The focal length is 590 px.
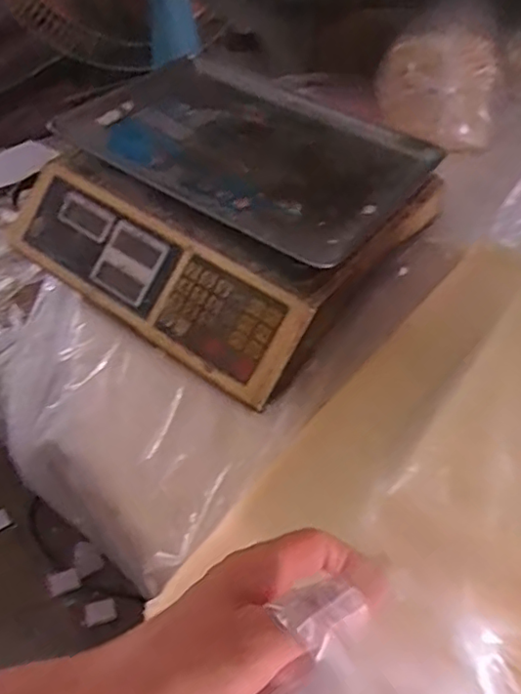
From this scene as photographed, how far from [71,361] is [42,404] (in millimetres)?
53

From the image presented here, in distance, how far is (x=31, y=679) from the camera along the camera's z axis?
0.758 feet

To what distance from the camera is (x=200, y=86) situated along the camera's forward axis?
0.669m

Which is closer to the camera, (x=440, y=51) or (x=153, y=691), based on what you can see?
(x=153, y=691)

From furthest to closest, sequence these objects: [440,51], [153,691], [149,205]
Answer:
[440,51] → [149,205] → [153,691]

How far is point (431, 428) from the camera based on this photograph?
1.127 ft

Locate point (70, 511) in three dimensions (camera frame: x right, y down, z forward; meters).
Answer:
(-0.175, 0.152, 0.537)

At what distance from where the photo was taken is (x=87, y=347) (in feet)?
1.780

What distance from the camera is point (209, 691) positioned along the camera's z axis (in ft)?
0.688

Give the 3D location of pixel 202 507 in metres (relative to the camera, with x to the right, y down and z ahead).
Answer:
(-0.044, 0.122, 0.444)

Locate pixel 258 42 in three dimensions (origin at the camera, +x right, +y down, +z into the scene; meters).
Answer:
(-0.003, -0.490, 0.951)

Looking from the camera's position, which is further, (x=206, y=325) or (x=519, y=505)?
(x=206, y=325)

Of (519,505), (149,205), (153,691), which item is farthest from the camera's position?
(149,205)

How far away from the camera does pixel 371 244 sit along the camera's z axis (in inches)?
21.22

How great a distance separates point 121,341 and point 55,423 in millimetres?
93

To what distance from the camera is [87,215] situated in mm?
575

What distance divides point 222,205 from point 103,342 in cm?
16.6

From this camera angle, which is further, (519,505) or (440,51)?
(440,51)

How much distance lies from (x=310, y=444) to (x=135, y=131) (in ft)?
1.244

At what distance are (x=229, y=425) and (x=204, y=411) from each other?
0.024m

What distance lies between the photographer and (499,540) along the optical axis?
0.925 ft

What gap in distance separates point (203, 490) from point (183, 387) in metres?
0.096

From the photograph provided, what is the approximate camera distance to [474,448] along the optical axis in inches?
12.48
